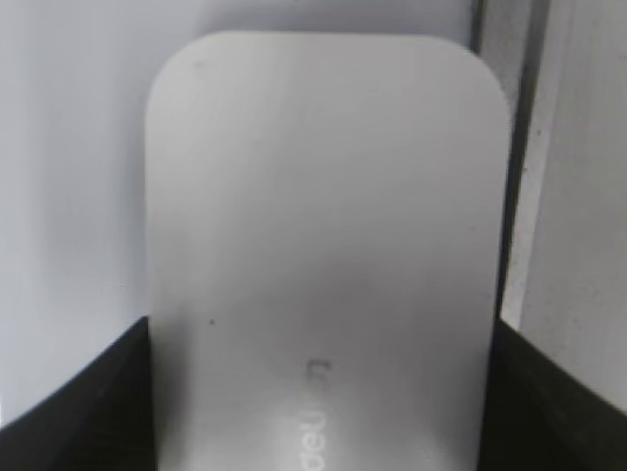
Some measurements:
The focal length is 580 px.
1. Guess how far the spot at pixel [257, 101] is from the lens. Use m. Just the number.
0.097
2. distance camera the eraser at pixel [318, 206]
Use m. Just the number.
0.099
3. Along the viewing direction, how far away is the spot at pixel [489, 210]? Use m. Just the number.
0.100
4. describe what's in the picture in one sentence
A light grey item with faint lettering on it sits between two dark gripper fingers, over a pale surface with a grey strip along the right side.
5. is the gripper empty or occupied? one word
Occupied
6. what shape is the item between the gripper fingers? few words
Rectangular with rounded corners
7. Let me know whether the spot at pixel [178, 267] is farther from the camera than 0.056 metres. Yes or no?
Yes
